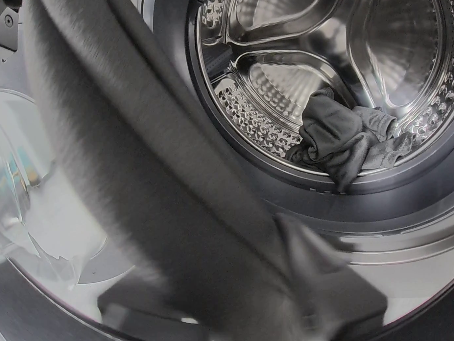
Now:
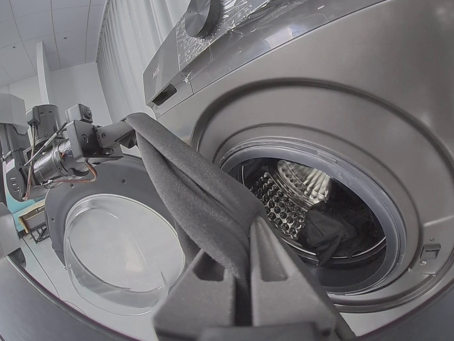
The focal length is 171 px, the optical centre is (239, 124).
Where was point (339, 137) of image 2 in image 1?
out of view
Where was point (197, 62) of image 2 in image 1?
out of view
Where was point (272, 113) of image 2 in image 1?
out of view
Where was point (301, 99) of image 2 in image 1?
out of view
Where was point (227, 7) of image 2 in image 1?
out of view
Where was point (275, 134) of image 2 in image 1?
out of view
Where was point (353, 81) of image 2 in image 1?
out of view
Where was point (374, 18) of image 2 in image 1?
out of view
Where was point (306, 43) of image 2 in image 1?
out of view
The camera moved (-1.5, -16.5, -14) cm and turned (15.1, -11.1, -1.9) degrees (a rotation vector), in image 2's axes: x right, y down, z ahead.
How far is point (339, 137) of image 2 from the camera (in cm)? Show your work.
In image 1: out of view, so can't triangulate
Depth by eye ≈ 15.0 cm
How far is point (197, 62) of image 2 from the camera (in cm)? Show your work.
In image 1: out of view, so can't triangulate
Depth by eye ≈ 22.1 cm
